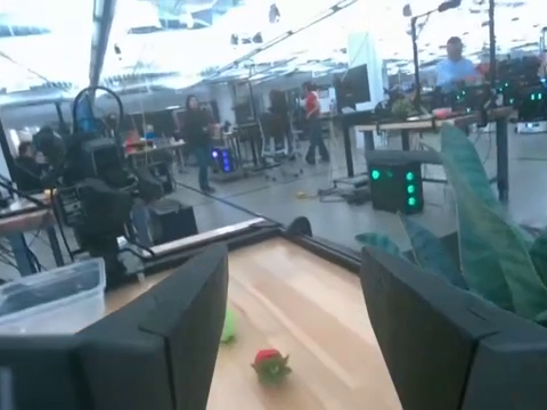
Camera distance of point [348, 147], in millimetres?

around 4677 mm

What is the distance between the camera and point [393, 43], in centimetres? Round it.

around 440 cm

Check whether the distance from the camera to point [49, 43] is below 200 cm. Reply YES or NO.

NO

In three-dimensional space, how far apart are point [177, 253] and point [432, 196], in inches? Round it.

around 135 in

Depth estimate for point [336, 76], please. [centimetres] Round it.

around 493 cm

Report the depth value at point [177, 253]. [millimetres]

around 812 mm

